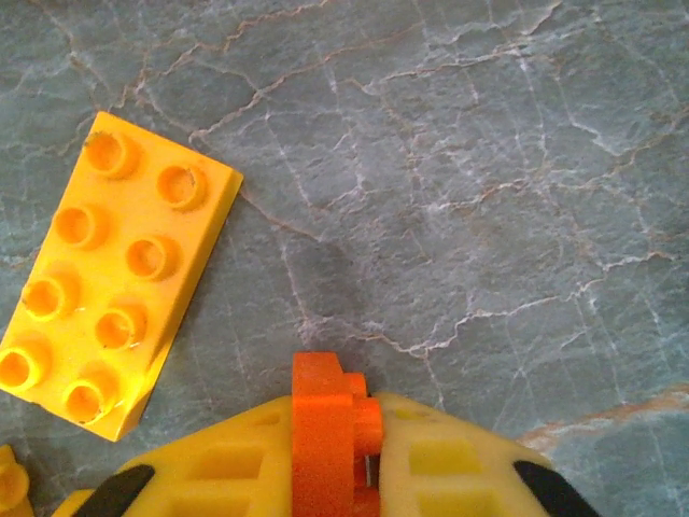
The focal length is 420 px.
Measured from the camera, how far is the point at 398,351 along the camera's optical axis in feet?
0.31

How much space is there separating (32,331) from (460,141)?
0.332 ft

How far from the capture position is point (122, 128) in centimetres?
8.8

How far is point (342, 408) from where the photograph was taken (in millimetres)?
65

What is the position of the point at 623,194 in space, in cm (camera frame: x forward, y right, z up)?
(9.2, 6.3, 1.4)

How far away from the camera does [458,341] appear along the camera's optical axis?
0.311 ft

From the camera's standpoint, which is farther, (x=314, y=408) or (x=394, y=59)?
(x=394, y=59)

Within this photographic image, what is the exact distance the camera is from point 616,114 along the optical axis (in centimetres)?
9.2

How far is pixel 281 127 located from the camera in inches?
3.78

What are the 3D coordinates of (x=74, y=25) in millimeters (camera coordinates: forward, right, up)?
(98, -62, 55)

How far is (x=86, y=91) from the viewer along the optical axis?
0.10 meters

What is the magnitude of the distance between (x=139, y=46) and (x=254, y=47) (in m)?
0.03

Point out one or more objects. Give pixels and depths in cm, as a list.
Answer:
- yellow eight-stud lego [108, 275]: 8.7 cm
- small orange lego [326, 424]: 6.5 cm

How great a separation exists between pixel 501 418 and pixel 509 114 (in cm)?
6.8

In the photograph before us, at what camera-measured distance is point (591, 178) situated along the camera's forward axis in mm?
93

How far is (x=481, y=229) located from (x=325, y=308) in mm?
39

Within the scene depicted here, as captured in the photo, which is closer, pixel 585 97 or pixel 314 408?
pixel 314 408

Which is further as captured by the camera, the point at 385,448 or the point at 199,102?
the point at 199,102
